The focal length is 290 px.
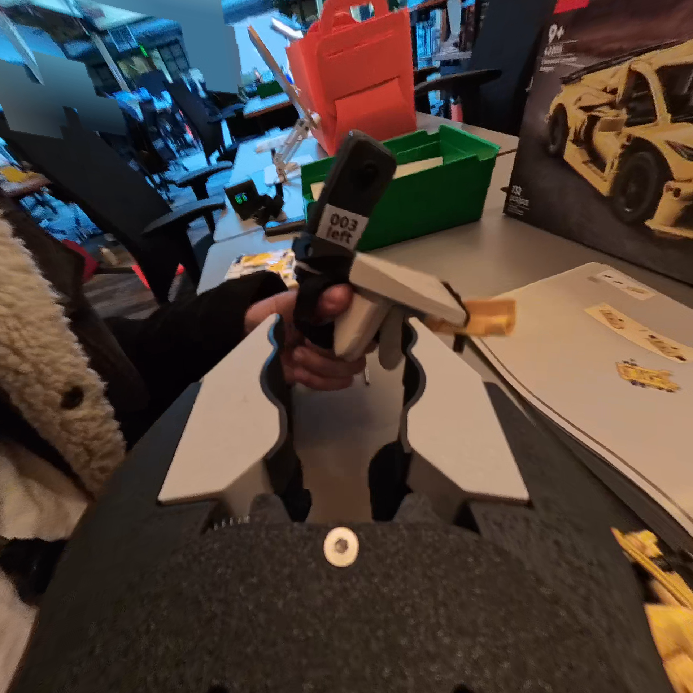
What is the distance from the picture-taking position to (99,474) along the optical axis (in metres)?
0.211

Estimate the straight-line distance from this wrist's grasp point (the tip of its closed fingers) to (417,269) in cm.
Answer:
30.3

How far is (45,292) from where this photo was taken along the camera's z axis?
0.175 metres

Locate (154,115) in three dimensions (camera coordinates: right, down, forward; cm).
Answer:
(-222.1, -266.8, 336.1)

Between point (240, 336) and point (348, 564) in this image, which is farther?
point (240, 336)

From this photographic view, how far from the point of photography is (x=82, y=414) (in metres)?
0.191

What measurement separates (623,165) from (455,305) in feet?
1.160

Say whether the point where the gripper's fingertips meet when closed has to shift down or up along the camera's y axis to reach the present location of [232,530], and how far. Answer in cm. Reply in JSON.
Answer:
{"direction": "down", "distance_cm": 4.8}

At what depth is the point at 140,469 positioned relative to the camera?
0.066m

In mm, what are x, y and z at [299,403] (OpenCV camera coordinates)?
(-49, 59, 302)

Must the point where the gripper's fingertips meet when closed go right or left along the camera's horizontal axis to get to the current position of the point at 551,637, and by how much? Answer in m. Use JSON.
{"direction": "right", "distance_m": 0.029}

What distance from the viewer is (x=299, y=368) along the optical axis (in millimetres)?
223

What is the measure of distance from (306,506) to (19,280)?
0.233 metres

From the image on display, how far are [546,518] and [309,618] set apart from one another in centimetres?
4.7

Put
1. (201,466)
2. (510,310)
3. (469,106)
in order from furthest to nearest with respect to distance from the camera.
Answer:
(469,106) → (510,310) → (201,466)

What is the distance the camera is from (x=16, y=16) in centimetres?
395.4

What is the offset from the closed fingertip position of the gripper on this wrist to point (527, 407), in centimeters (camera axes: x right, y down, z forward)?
(15.5, 6.7, 9.5)

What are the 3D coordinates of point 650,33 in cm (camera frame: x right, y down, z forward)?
(26.8, -27.7, 25.7)

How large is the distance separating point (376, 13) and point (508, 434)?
1052 mm

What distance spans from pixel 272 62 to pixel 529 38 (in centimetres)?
72.9

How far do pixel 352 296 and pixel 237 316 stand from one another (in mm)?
145

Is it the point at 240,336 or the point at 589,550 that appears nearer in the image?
the point at 589,550

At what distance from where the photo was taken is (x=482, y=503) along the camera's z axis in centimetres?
6.0

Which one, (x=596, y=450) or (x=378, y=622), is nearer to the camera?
(x=378, y=622)

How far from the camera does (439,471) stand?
65mm

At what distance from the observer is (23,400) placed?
0.169 m

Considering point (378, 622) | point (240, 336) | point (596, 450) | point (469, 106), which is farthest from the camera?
point (469, 106)
